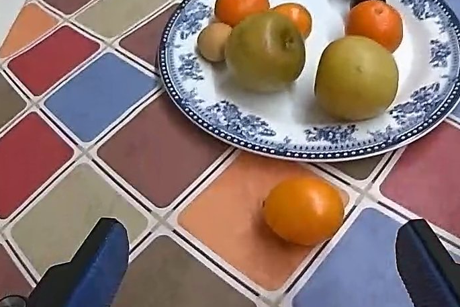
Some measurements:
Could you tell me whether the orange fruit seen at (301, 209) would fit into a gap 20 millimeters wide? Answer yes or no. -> no
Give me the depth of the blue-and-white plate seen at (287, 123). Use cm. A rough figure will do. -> Its depth is about 24 centimeters.
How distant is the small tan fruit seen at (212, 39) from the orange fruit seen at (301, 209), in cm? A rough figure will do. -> Close to 14 centimeters.
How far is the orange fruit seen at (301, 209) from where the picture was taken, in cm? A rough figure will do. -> Maybe 19 centimeters.
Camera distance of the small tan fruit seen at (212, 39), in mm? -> It's about 271 millimeters away.
